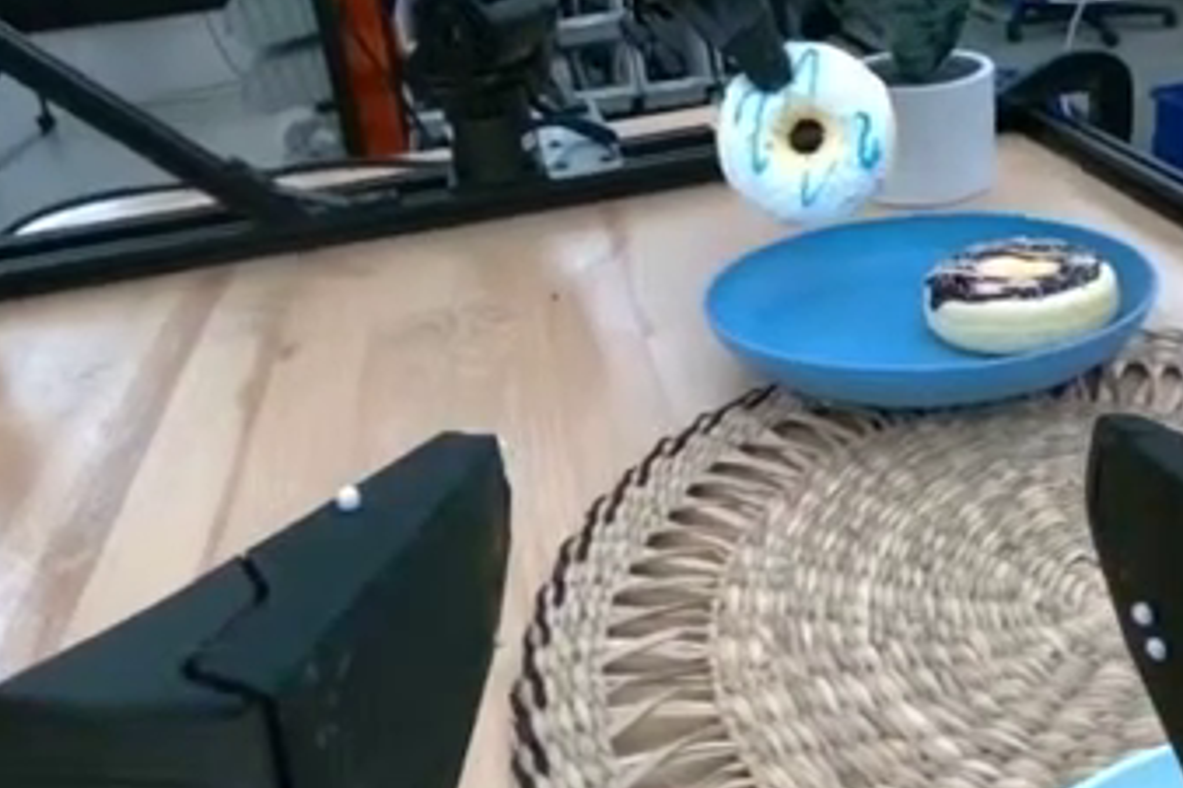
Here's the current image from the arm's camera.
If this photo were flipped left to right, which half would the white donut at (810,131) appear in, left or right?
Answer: left
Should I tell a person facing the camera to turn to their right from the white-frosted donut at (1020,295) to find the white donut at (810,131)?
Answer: yes
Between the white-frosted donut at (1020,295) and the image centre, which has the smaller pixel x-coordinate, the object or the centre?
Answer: the centre
